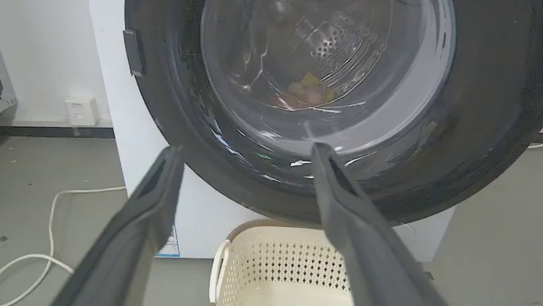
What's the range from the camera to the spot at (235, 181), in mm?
Approximately 530 millimetres.
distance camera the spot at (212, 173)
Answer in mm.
Roughly 524 millimetres from the viewpoint.
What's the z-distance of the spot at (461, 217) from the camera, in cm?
86.8 centimetres, roughly.
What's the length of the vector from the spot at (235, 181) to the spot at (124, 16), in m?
approx 0.294 metres
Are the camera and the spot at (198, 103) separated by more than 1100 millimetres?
no
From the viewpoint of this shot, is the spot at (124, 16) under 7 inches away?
no
